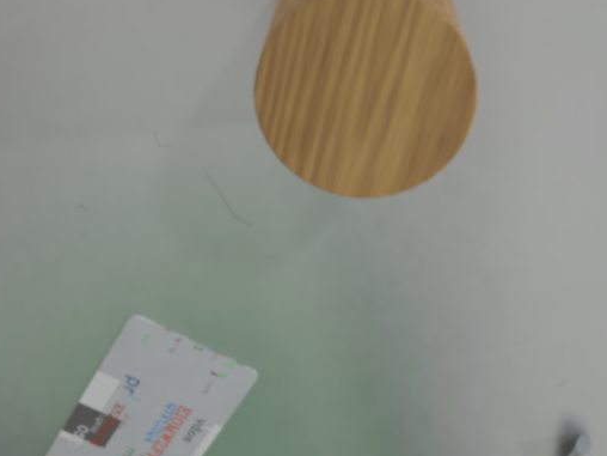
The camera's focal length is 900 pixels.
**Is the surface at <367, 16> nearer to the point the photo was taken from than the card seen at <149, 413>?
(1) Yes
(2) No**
1

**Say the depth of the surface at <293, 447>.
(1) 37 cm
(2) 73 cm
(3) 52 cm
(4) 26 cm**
1

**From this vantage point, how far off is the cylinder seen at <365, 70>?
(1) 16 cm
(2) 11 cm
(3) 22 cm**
3

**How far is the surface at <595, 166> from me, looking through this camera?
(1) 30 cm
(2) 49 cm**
1

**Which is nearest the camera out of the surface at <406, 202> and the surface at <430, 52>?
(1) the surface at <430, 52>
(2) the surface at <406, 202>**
1

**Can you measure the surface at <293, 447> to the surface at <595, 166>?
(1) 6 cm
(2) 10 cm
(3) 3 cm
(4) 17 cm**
4

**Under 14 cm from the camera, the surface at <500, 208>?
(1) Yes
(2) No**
2

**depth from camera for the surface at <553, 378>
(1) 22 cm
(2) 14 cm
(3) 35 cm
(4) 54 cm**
3

